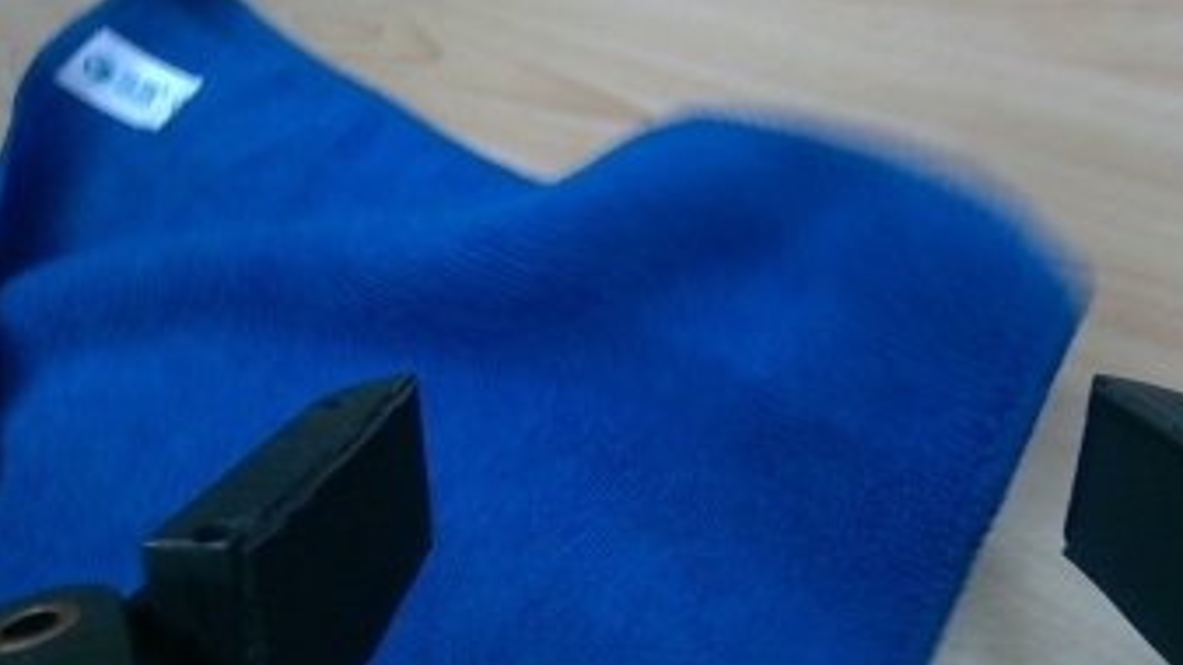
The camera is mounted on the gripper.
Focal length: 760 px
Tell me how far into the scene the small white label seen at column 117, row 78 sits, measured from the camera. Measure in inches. Maybe 8.9in.
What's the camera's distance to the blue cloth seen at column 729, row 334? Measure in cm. Looks like 15.5cm.
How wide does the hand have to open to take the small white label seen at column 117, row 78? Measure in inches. 0.9in
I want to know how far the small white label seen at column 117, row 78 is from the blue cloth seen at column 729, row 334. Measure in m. Straight line: 0.207m.
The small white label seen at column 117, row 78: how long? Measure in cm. It comes to about 3.4cm.
